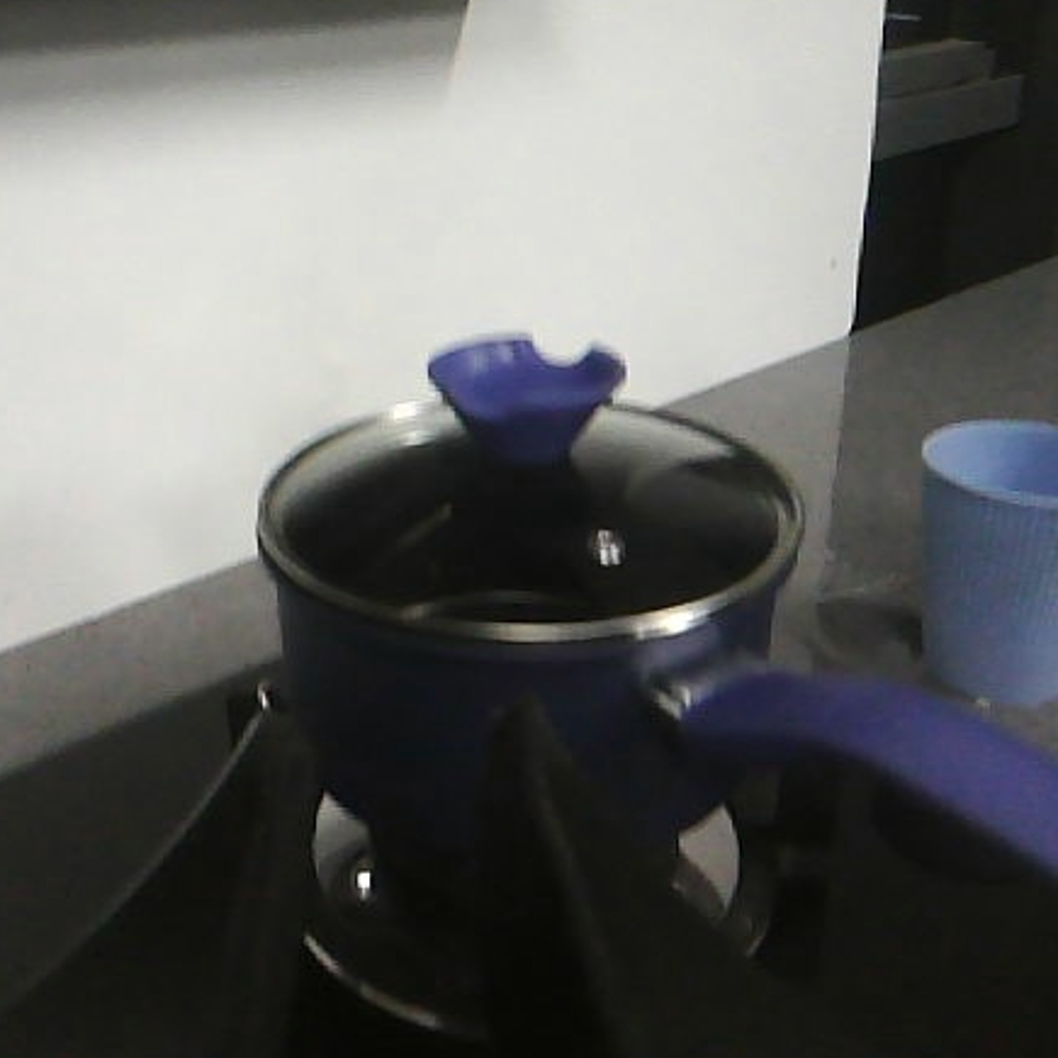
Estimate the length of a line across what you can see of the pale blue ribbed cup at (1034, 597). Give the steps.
True span ≈ 11.8 cm
Endpoints: (1034, 424), (1034, 704)
Span in the image = 704 − 424 = 280 px
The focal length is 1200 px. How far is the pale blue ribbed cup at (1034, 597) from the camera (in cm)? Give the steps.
Depth = focal length × true span / span in the image = 1200 × 11.8 / 280 = 50.6 cm
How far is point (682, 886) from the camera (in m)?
0.386
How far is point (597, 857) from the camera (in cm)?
8.6
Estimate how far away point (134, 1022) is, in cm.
6.5
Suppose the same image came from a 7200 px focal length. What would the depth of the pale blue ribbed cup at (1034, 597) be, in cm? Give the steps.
Depth = focal length × true span / span in the image = 7200 × 11.8 / 280 = 303.4 cm
